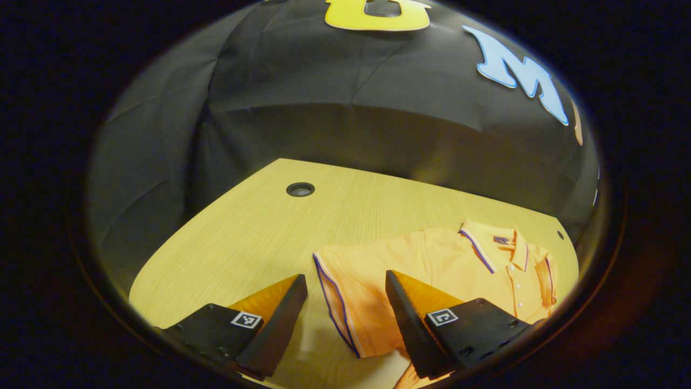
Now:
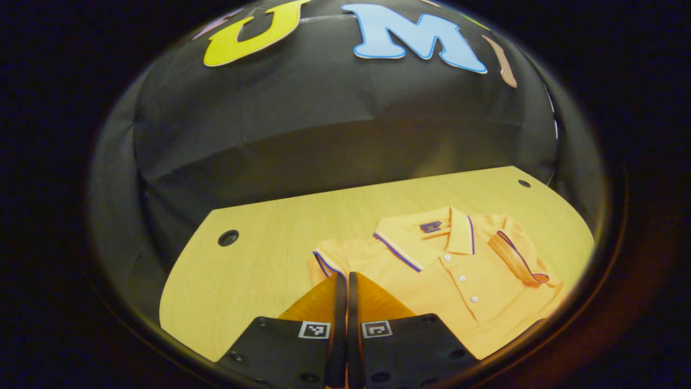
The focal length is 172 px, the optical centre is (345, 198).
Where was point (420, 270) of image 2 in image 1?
[493, 272]
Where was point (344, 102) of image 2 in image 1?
[460, 105]
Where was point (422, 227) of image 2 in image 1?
[495, 238]
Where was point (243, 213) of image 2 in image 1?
[319, 170]
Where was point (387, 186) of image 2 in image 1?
[466, 194]
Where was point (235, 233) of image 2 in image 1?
[309, 187]
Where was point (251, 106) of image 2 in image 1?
[373, 73]
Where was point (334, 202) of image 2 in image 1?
[421, 192]
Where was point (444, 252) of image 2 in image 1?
[510, 262]
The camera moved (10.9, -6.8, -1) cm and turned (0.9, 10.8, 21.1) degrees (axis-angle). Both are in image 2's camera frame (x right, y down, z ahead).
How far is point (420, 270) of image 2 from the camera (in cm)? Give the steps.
In image 1: (493, 272)
Lens distortion: too large to triangulate
Depth ≈ 20.4 cm
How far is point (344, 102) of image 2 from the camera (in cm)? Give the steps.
In image 1: (460, 105)
Lens distortion: too large to triangulate
Depth ≈ 32.8 cm
